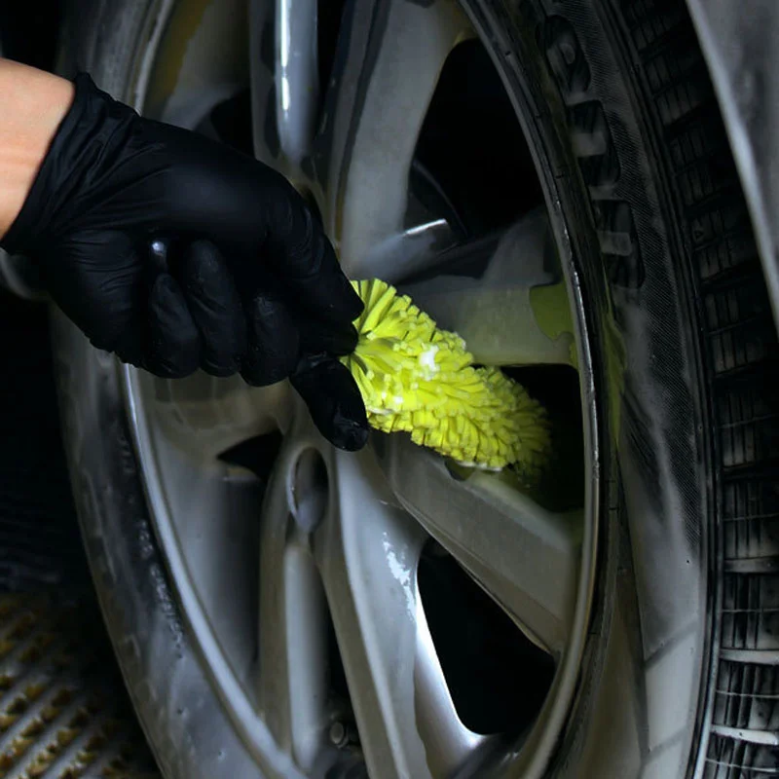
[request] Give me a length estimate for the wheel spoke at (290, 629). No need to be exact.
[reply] 194 mm
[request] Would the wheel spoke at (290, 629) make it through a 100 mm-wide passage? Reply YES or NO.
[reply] YES
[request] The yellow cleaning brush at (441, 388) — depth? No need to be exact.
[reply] 784 mm
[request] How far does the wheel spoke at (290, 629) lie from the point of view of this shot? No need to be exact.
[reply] 940 mm
